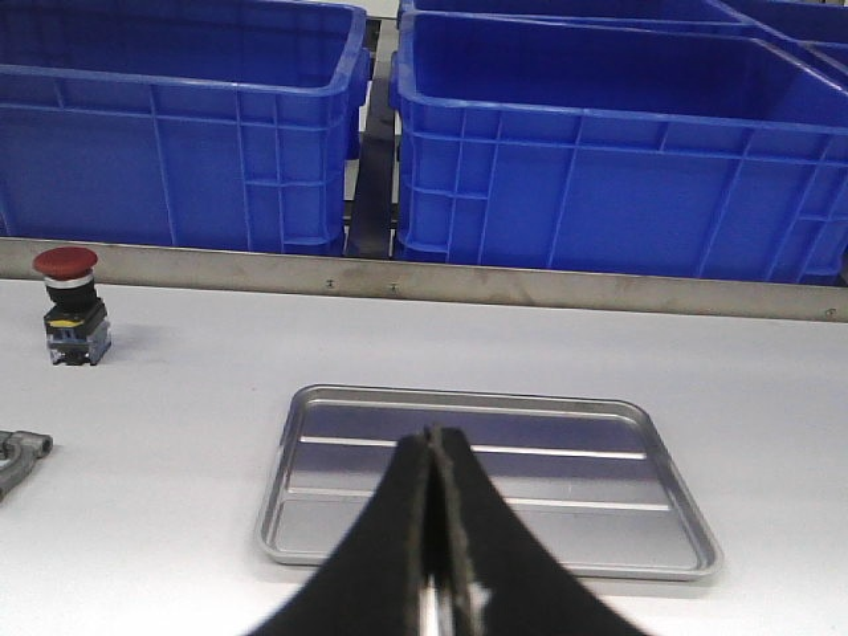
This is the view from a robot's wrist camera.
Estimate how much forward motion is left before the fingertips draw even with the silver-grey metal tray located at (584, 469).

242 mm more.

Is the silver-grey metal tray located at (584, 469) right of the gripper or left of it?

Looks like right.

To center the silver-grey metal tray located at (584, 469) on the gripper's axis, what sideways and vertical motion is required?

Shift 96 mm right and 165 mm down.

